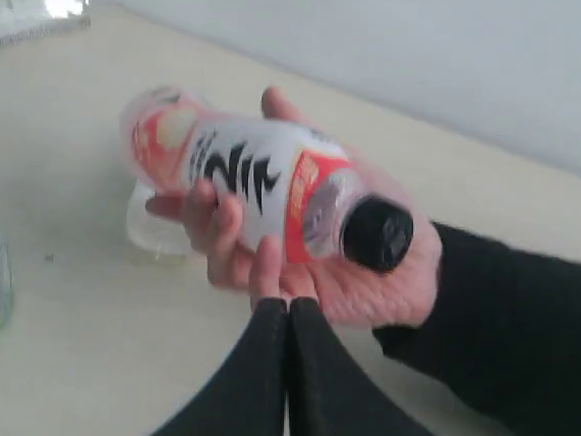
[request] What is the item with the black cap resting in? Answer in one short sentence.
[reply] It is resting in a person's open hand.
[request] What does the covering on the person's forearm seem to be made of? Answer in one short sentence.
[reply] It seems to be made of dark fabric.
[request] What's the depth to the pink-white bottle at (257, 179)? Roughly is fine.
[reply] Around 9 in.
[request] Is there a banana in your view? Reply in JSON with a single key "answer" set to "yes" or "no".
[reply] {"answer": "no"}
